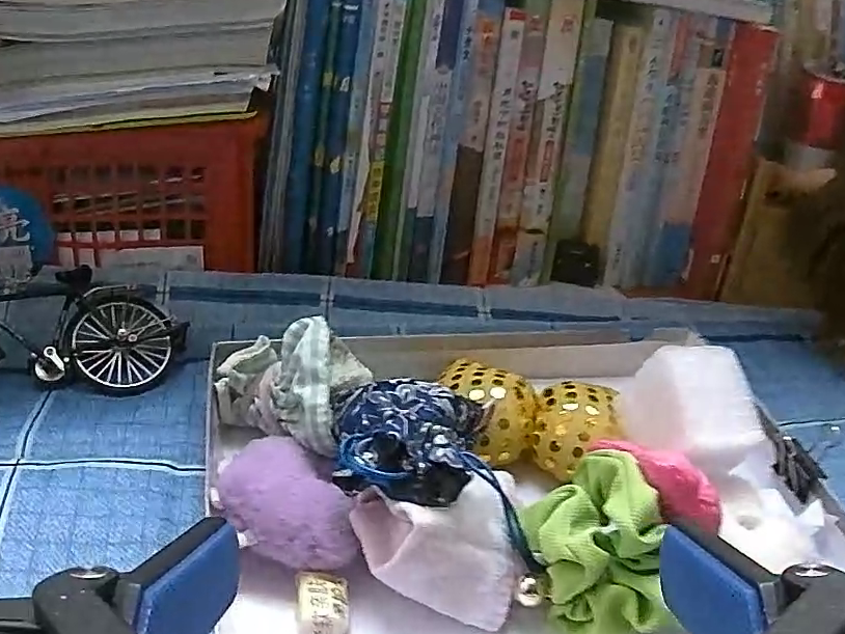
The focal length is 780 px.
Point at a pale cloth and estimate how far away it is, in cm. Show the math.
Location: (435, 550)
Endpoints: (368, 570), (514, 546)
Span in the image = √((514 − 368)² + (570 − 546)²) = 148 px
Real span ≈ 6.2 cm
Depth = focal length × real span ÷ span in the image = 780 × 6.2 ÷ 148 = 32.7 cm
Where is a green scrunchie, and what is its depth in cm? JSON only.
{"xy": [601, 545], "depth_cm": 30.4}
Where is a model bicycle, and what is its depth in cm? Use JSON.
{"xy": [46, 342], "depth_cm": 42.5}
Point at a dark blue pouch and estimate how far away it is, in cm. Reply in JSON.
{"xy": [404, 431], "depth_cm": 31.4}
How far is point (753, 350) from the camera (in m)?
0.56
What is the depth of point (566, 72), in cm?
53.1
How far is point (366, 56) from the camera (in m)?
0.46
